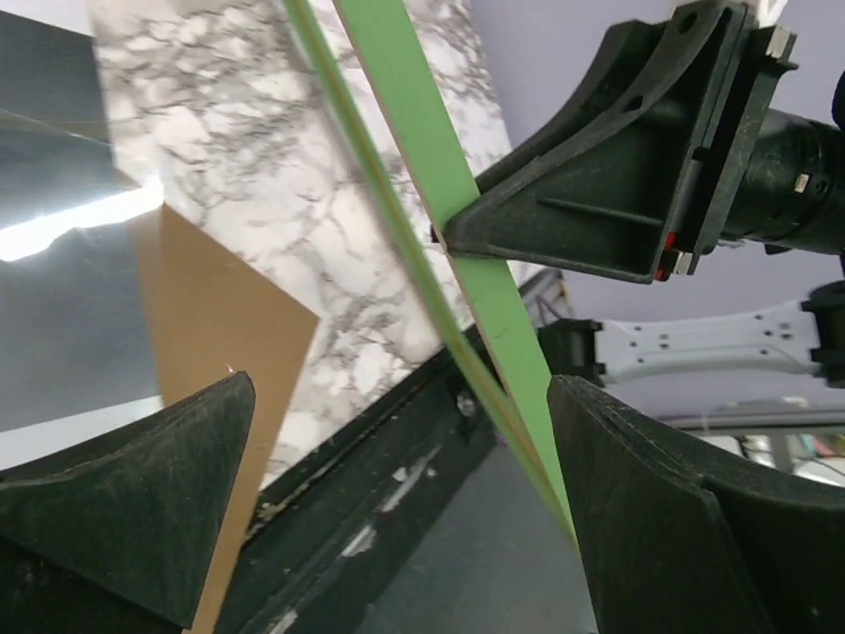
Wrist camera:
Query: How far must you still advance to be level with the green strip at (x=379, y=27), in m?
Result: Around 0.111 m.
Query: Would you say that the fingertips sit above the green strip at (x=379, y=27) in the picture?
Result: No.
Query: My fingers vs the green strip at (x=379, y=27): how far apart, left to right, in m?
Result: Left: 0.010 m.
